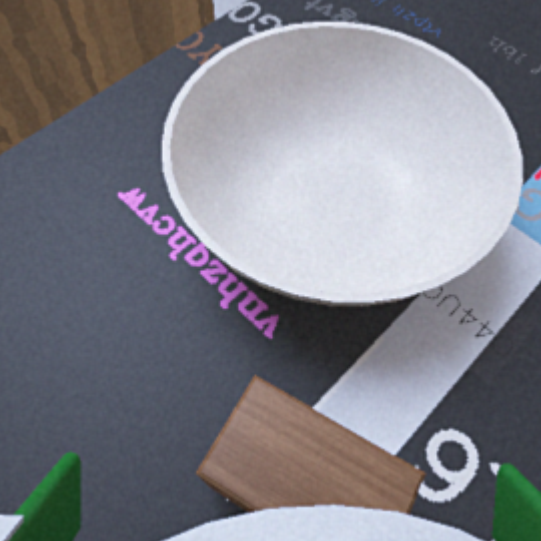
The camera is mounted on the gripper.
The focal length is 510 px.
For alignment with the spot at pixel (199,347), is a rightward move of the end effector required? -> No
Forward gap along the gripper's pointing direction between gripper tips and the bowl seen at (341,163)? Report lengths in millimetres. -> Roughly 125 millimetres
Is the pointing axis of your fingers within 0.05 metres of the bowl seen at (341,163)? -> No
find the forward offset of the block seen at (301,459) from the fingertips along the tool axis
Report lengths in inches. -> Roughly 0.4 inches
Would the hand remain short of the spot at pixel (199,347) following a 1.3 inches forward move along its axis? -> Yes
